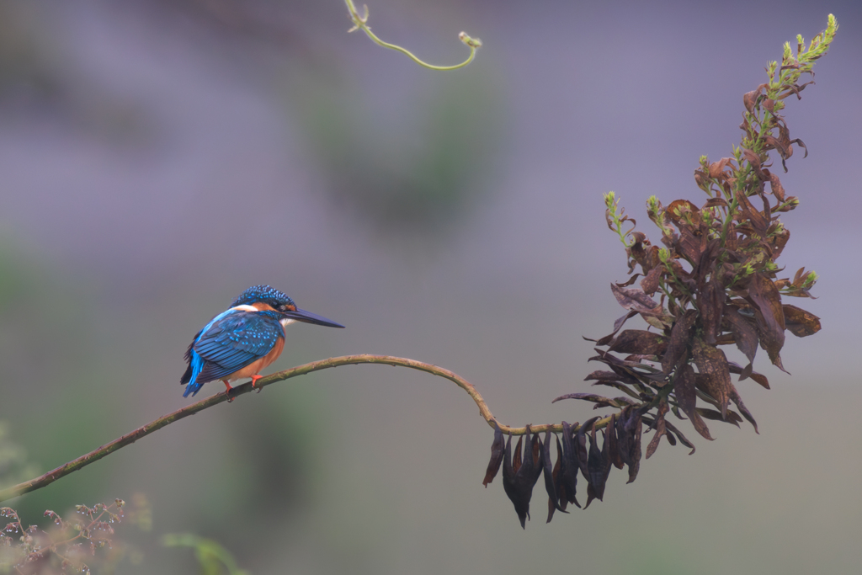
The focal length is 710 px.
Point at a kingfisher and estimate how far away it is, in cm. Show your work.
Location: (243, 338)
Endpoints: (179, 382), (295, 304)
Span in pixels = sqrt((295 - 179)^2 + (382 - 304)^2) = 140 px
True span: about 10.1 cm
Depth = focal length * true span / span in pixels = 710 * 10.1 / 140 = 51.2 cm
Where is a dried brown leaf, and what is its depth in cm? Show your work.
Location: (768, 316)
Endpoints: (758, 273), (780, 369)
Span in pixels = sqrt((780 - 758)^2 + (369 - 273)^2) = 98 px
True span: about 5.6 cm
Depth = focal length * true span / span in pixels = 710 * 5.6 / 98 = 40.6 cm
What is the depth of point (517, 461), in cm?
45.2
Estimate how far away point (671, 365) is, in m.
0.42
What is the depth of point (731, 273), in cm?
41.0
